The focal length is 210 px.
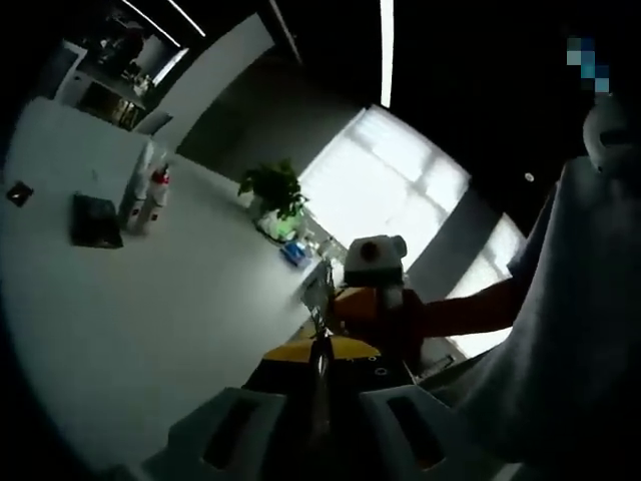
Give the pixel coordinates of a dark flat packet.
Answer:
(95, 219)

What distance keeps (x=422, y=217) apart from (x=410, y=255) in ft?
1.575

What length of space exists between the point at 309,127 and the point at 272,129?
54.3 centimetres

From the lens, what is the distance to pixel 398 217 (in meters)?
2.462

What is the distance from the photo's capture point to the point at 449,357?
2.118 m

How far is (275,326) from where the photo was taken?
471 millimetres

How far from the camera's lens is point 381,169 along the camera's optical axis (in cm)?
253.5

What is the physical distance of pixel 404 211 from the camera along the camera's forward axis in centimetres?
245.2

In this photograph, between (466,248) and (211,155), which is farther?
(211,155)

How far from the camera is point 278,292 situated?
640 millimetres

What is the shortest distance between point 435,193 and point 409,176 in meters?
0.399

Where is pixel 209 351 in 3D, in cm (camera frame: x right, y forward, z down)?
(-18.2, 26.9, 17.6)

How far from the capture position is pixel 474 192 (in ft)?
7.451

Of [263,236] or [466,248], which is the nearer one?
[263,236]

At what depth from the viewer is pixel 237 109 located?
2738mm

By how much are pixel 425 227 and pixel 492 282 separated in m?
1.299

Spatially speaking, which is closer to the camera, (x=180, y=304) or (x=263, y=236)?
(x=180, y=304)

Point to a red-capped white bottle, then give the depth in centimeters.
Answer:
(154, 196), 32.0 centimeters

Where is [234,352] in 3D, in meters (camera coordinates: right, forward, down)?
(-0.155, 0.309, 0.195)

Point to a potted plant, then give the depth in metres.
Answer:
(271, 191), 1.123 metres

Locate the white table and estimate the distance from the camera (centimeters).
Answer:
(150,320), 22.0 centimeters
